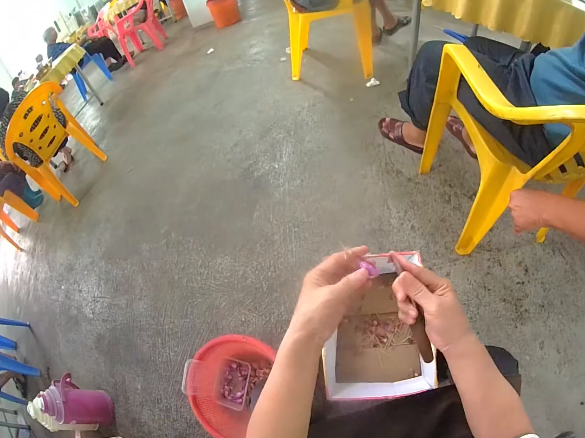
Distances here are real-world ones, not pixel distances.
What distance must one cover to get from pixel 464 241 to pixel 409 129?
508 mm

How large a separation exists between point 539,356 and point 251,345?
926 millimetres

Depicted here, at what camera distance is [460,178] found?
3.137 feet

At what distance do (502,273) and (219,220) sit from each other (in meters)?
1.074

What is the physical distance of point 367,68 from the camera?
4.253 feet

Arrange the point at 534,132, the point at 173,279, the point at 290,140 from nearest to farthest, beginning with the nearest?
1. the point at 534,132
2. the point at 173,279
3. the point at 290,140

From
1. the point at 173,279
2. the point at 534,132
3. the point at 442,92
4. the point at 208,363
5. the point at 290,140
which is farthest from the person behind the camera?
the point at 290,140

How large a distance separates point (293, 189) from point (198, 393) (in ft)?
2.634

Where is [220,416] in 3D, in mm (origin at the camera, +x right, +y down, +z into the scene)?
(-268, 616, 731)

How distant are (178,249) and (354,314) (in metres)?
0.737

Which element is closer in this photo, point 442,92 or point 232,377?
point 442,92

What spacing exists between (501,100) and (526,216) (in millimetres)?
224

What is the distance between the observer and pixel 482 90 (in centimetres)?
40.3

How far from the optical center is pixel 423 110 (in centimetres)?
77.3

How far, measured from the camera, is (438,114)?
72.7 centimetres

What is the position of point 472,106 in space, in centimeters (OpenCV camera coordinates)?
(43.4, -29.3, 56.8)

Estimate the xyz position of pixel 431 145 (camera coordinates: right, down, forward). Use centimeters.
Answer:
(45.6, -25.4, 84.8)

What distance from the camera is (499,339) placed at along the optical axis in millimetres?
658

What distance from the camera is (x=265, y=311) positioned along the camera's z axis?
35.92 inches

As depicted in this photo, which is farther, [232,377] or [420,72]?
[232,377]

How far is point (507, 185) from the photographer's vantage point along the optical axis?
0.562 metres

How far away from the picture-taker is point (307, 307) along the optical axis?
339mm

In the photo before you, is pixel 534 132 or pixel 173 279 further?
pixel 173 279
